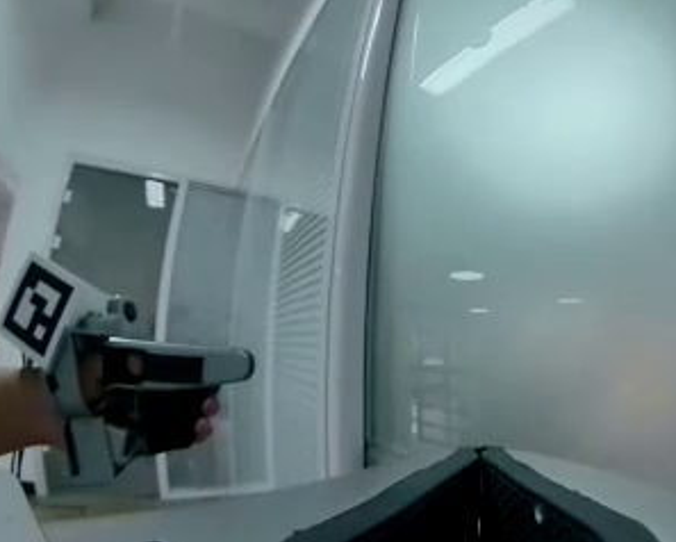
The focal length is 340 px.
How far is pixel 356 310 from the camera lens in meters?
0.51

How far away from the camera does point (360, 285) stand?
513mm

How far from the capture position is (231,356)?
0.25m

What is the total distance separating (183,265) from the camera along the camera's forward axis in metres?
2.53

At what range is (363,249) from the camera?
0.52m

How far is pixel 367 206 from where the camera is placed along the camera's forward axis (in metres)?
0.53
